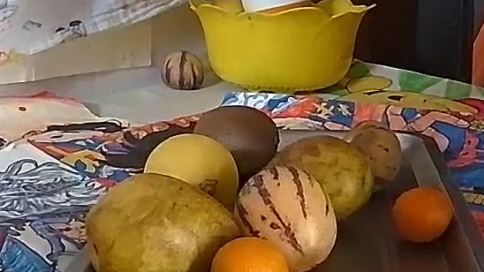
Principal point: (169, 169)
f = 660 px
Q: From the gripper camera's point of view, where exactly is the green-yellow mango? Please answer with x, y, z in meters using the axes x forward, y left, z up.
A: [0.290, 0.001, -0.030]
Q: Where in 3D space is the striped melon, relative to the camera? Use the camera axes x forward, y left, z up and give the answer in meters.
A: [0.300, -0.057, -0.023]
